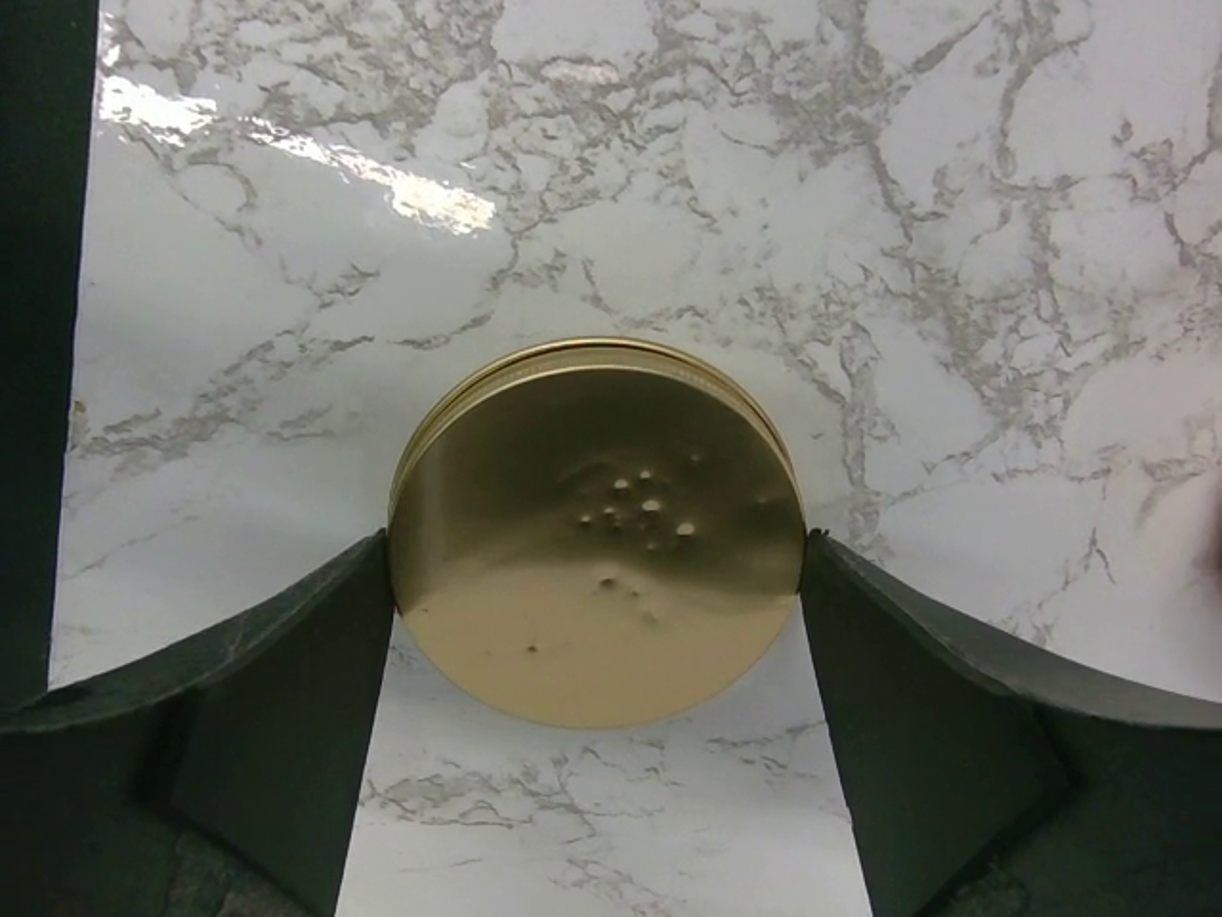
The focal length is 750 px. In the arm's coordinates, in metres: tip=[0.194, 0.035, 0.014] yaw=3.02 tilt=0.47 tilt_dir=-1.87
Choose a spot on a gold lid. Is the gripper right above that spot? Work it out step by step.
Gold lid: pixel (596, 505)
Going straight down, the gripper lands at: (598, 565)
Gap right in the picture ≈ -0.001 m
Gap up in the picture ≈ 0.015 m
Picture right, in the arm's axes = (cos(yaw), sin(yaw)) = (cos(3.02), sin(3.02)) = (-0.993, 0.121)
Picture up, in the arm's axes = (-sin(yaw), cos(yaw)) = (-0.121, -0.993)
Move = gap right · picture right + gap up · picture up = -0.001 · (-0.993, 0.121) + 0.015 · (-0.121, -0.993) = (-0.001, -0.015) m
Target = tip + move = (0.194, 0.035) + (-0.001, -0.015) = (0.193, 0.020) m
Length of the move = √((-0.001)² + (-0.015)²) = 0.015 m
Lined up (within 0.02 m)? 0.015 < 0.02, so yes
